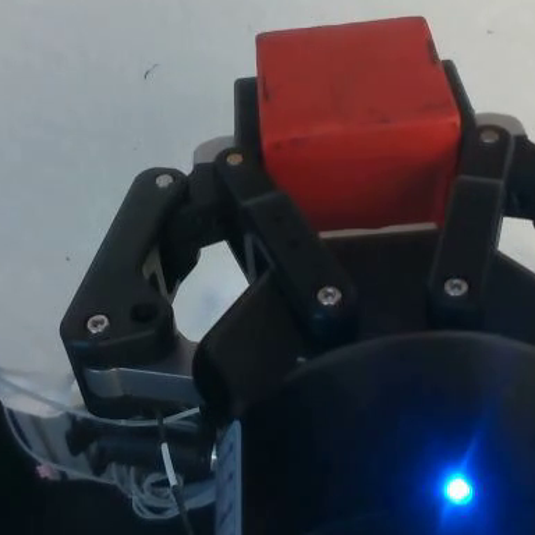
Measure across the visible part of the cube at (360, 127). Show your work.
Physical size ≈ 4.1 cm
Edge pixels: (261, 136), (459, 119)
Size in pixels = √((459 - 261)² + (136 - 119)²) = 199 px
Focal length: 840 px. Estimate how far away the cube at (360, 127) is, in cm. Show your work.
Depth = focal length × physical size / size in pixels = 840 × 4.1 / 199 = 17.3 cm
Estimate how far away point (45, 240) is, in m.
0.709
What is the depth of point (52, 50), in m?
0.575
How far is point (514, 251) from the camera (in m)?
0.690
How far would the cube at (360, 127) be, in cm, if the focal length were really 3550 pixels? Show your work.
Depth = focal length × physical size / size in pixels = 3550 × 4.1 / 199 = 73.1 cm
